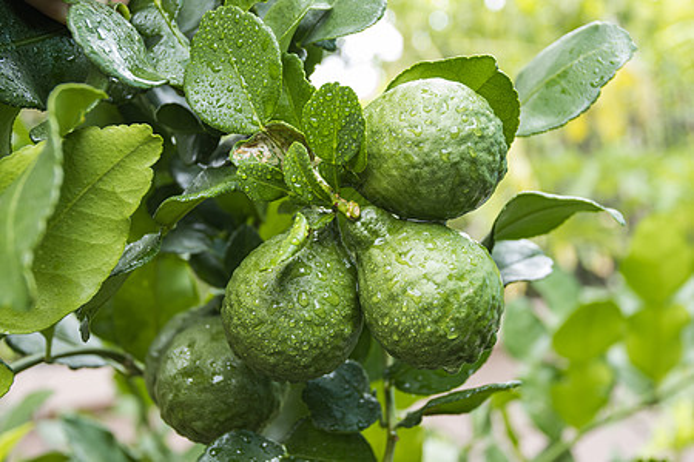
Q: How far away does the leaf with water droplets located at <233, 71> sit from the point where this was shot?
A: About 36.4cm
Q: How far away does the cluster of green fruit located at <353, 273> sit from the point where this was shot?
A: About 37.6cm
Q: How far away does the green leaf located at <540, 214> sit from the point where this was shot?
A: About 41.0cm
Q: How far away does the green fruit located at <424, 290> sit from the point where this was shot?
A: About 34.8cm
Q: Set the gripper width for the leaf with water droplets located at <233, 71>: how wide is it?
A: About 3.5cm
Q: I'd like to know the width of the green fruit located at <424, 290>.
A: About 4.8cm
